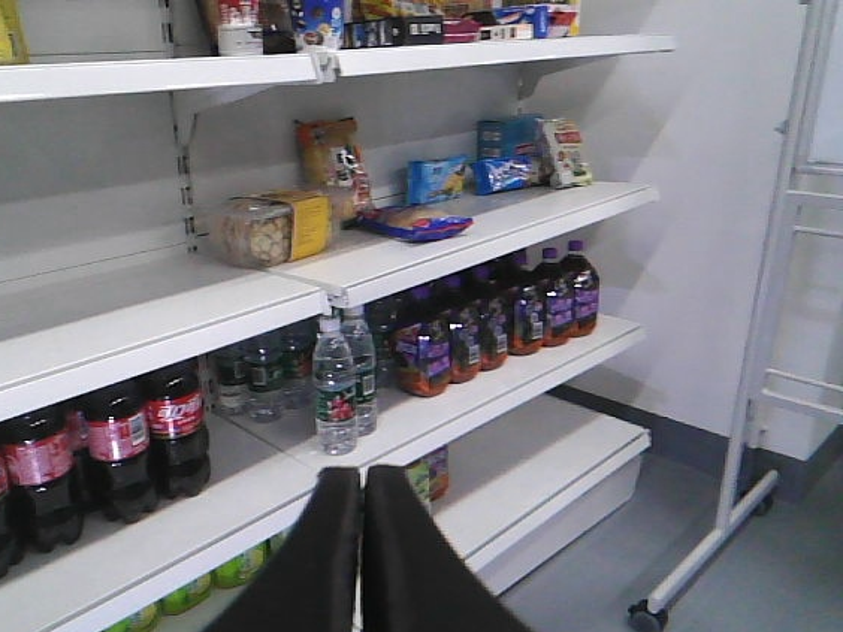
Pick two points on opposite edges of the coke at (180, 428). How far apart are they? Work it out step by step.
True size ~ 7.7 cm
Opposite edges: (150, 430), (205, 427)
Size in the image = sqrt((205 - 150)**2 + (430 - 427)**2) = 55 px
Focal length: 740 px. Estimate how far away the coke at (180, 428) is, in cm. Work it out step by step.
Depth = focal length * true size / size in the image = 740 * 7.7 / 55 = 103.6 cm
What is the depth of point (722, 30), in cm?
153.6
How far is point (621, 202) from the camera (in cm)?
145.8
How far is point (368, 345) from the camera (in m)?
1.167
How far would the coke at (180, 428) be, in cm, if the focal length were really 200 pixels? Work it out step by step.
Depth = focal length * true size / size in the image = 200 * 7.7 / 55 = 28.0 cm
